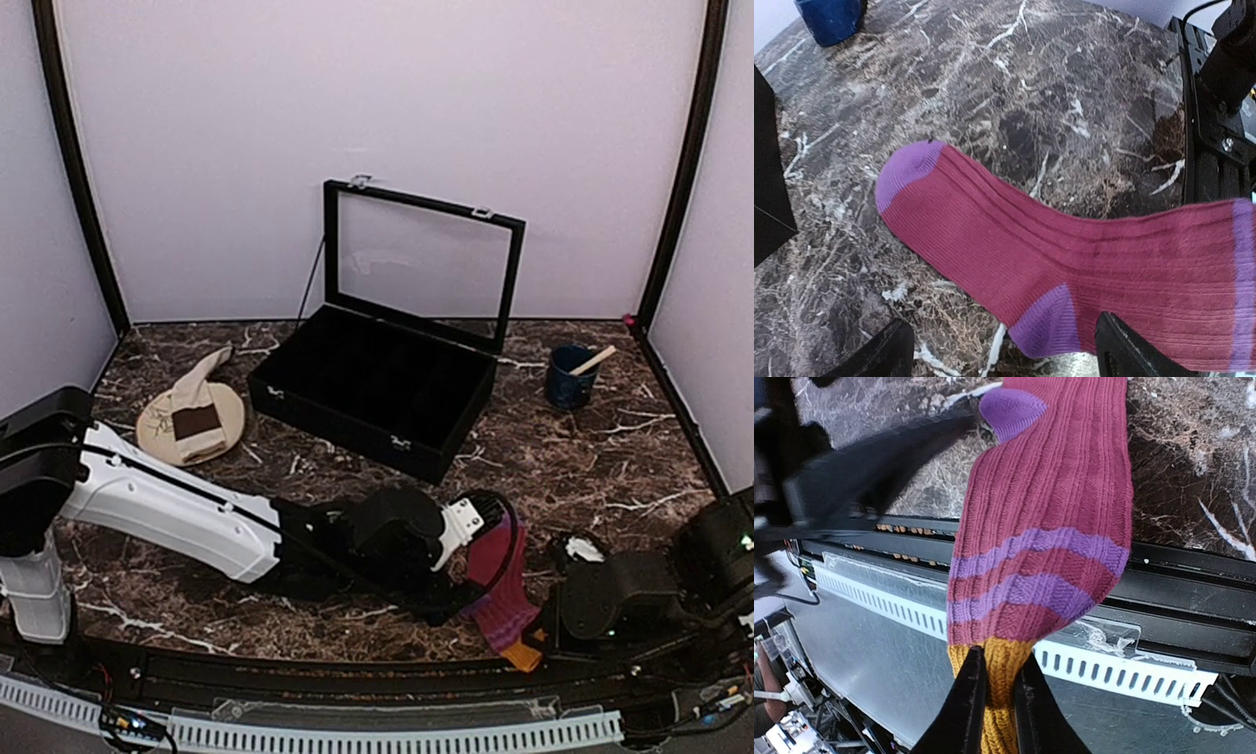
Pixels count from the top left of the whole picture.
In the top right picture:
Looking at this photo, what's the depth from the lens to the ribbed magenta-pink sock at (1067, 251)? 157 mm
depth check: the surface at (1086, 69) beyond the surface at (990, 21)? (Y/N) N
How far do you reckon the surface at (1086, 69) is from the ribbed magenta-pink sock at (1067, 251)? 193 mm
